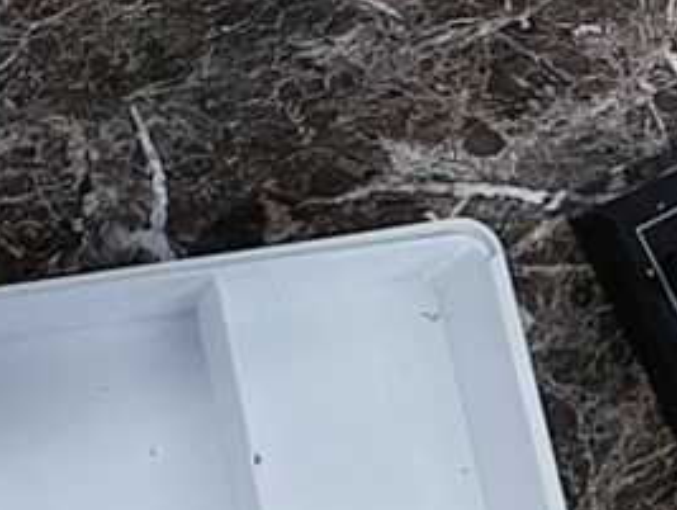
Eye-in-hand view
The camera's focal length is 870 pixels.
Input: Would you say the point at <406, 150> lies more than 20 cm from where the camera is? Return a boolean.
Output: True
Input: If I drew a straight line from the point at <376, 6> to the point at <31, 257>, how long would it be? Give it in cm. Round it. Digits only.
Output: 16
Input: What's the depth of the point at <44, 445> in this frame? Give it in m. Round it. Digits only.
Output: 0.24
